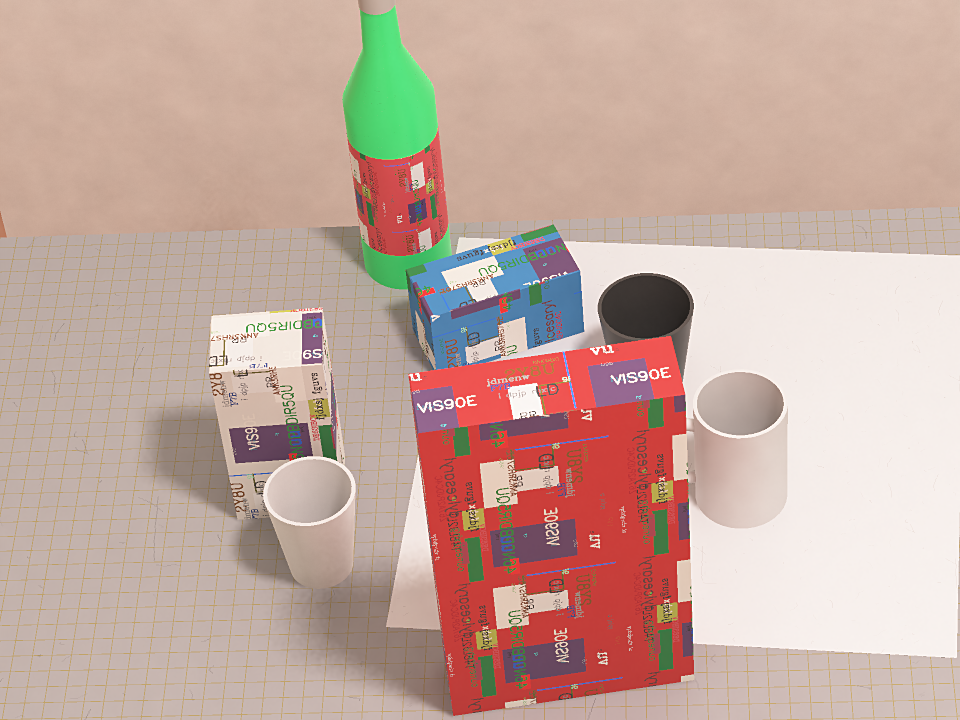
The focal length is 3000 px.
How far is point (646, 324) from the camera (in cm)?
245.9
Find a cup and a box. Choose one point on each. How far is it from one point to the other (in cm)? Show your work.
Cup: at (314, 518), depth ≈ 235.9 cm
Box: at (496, 299), depth ≈ 245.4 cm
Difference across the image ≈ 22.6 cm
Depth difference = 245.4 − 235.9 = 9.5 cm
Straight-line distance = √(difference across the image² + depth difference²) = √(22.6² + 9.5²) = 24.5 cm
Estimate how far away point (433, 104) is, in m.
2.458
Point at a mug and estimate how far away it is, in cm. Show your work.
Location: (740, 448)
Edge pixels: (737, 369), (737, 527)
Span in pixels = 527 − 369 = 158 px
Actual span ≈ 12.5 cm
Depth = focal length × actual span / span in pixels = 3000 × 12.5 / 158 = 237.3 cm
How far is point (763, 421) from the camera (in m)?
2.361
